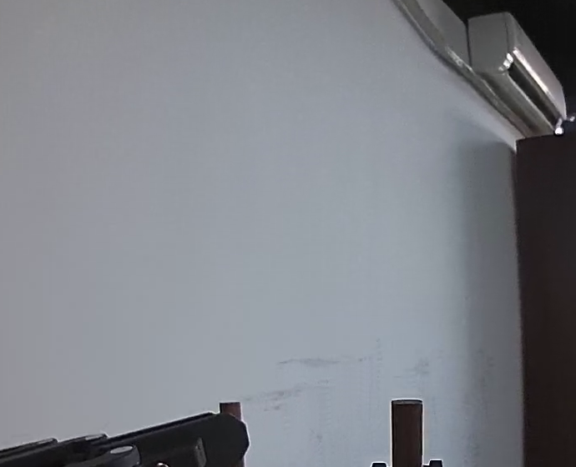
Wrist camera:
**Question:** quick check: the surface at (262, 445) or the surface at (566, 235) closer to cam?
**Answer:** the surface at (262, 445)

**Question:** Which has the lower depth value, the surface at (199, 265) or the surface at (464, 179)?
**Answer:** the surface at (199, 265)

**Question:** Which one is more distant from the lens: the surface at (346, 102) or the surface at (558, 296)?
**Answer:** the surface at (558, 296)

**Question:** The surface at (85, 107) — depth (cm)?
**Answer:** 80 cm

